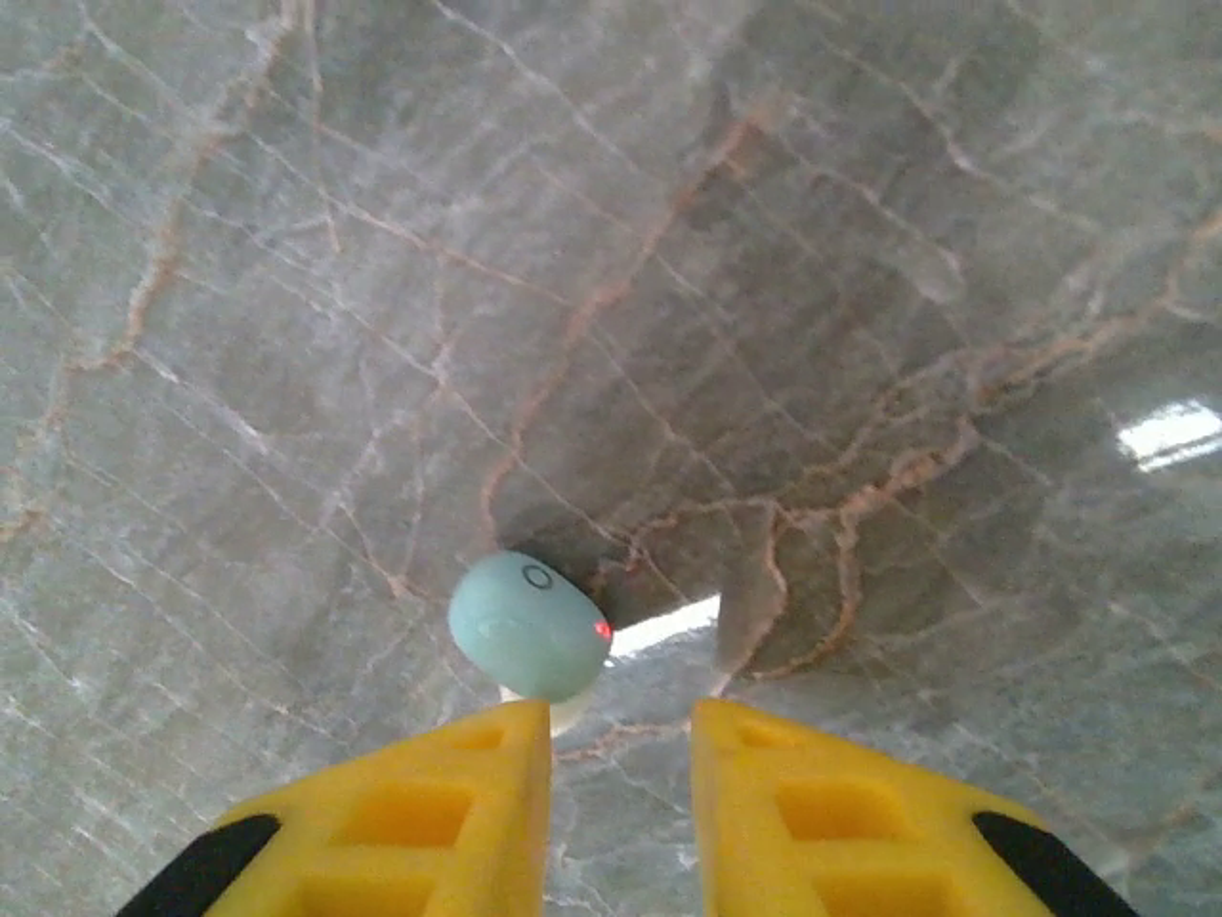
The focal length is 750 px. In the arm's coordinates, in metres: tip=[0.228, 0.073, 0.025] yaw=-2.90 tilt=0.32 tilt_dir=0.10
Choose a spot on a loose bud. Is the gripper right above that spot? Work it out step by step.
Loose bud: pixel (529, 627)
Where the gripper would land: (648, 672)
Gap right in the image ≈ -0.014 m
Gap up in the image ≈ 0.012 m
Image right, in the arm's axes = (cos(yaw), sin(yaw)) = (cos(-2.90), sin(-2.90)) = (-0.971, -0.239)
Image up, in the arm's axes = (-sin(yaw), cos(yaw)) = (0.239, -0.971)
Move = gap right · image right + gap up · image up = -0.014 · (-0.971, -0.239) + 0.012 · (0.239, -0.971) = (0.016, -0.008) m
Target = tip + move = (0.228, 0.073) + (0.016, -0.008) = (0.244, 0.065) m
Length of the move = √(0.016² + (-0.008)²) = 0.018 m
Lined up (within 0.02 m)? 0.018 < 0.02, so yes
